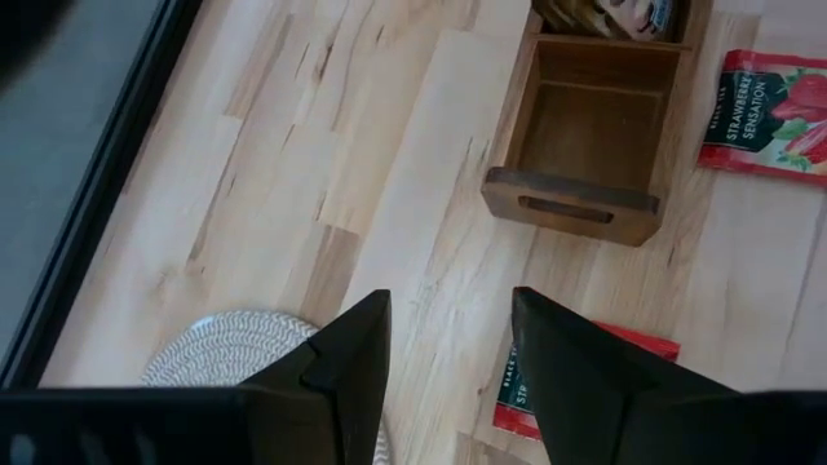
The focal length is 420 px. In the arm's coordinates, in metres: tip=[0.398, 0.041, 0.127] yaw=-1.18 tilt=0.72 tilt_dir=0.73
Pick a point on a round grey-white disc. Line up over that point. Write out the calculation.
Round grey-white disc: pixel (234, 341)
Going straight down, the gripper lands at: (502, 342)
Gap right in the picture ≈ -0.169 m
Gap up in the picture ≈ 0.005 m
Picture right, in the arm's axes = (cos(yaw), sin(yaw)) = (cos(-1.18), sin(-1.18)) = (0.381, -0.925)
Picture up, in the arm's axes = (-sin(yaw), cos(yaw)) = (0.925, 0.381)
Move = gap right × picture right + gap up × picture up = -0.169 × (0.381, -0.925) + 0.005 × (0.925, 0.381) = (-0.060, 0.158) m
Goal = tip + move = (0.398, 0.041) + (-0.060, 0.158) = (0.338, 0.199) m
Length of the move = √((-0.060)² + 0.158²) = 0.169 m
Lined up before the move (within 0.02 m)? 0.169 ≥ 0.02, so no
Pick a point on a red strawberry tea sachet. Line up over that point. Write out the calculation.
Red strawberry tea sachet: pixel (765, 140)
Going straight down, the gripper lands at: (502, 342)
Gap right in the picture ≈ 0.136 m
Gap up in the picture ≈ 0.092 m
Picture right, in the arm's axes = (cos(yaw), sin(yaw)) = (cos(-1.18), sin(-1.18)) = (0.381, -0.925)
Picture up, in the arm's axes = (-sin(yaw), cos(yaw)) = (0.925, 0.381)
Move = gap right × picture right + gap up × picture up = 0.136 × (0.381, -0.925) + 0.092 × (0.925, 0.381) = (0.137, -0.091) m
Goal = tip + move = (0.398, 0.041) + (0.137, -0.091) = (0.535, -0.050) m
Length of the move = √(0.137² + (-0.091)²) = 0.164 m
Lined up before the move (within 0.02 m)? 0.164 ≥ 0.02, so no
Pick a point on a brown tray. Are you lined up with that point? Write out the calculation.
Brown tray: pixel (547, 181)
Going straight down, the gripper lands at: (502, 342)
Gap right in the picture ≈ 0.030 m
Gap up in the picture ≈ 0.059 m
Picture right, in the arm's axes = (cos(yaw), sin(yaw)) = (cos(-1.18), sin(-1.18)) = (0.381, -0.925)
Picture up, in the arm's axes = (-sin(yaw), cos(yaw)) = (0.925, 0.381)
Move = gap right × picture right + gap up × picture up = 0.030 × (0.381, -0.925) + 0.059 × (0.925, 0.381) = (0.066, -0.005) m
Goal = tip + move = (0.398, 0.041) + (0.066, -0.005) = (0.464, 0.036) m
Length of the move = √(0.066² + (-0.005)²) = 0.066 m
Lined up (within 0.02 m)? 0.066 ≥ 0.02, so no
